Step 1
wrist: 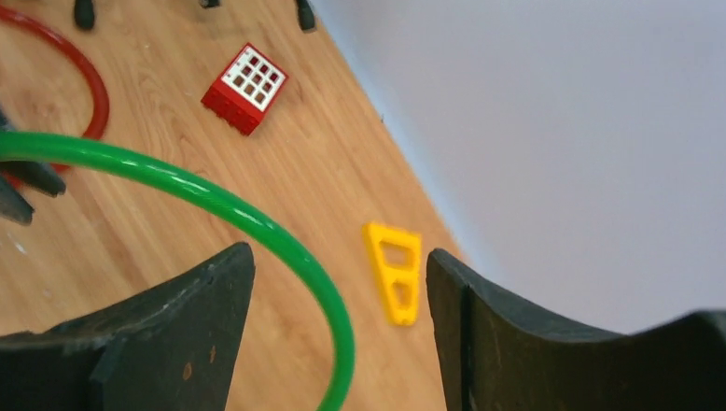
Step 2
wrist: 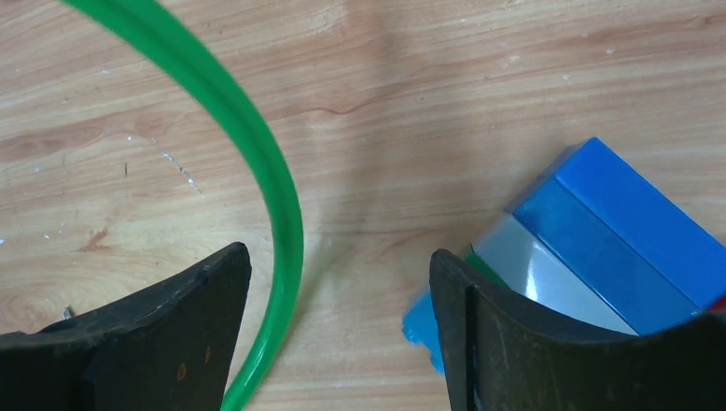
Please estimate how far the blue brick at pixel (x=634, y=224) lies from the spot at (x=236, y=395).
187 mm
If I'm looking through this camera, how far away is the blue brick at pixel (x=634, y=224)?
134 mm
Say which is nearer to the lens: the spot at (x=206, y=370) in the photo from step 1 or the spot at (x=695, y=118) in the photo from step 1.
the spot at (x=206, y=370) in the photo from step 1
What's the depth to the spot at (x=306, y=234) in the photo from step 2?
194 mm
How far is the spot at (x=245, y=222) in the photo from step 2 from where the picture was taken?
201 mm
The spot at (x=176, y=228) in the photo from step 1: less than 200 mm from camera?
no
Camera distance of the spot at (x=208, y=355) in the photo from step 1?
104 mm
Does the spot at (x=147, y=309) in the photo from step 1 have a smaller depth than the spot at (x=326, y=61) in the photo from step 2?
yes
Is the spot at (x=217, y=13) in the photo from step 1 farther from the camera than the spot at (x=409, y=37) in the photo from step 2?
yes
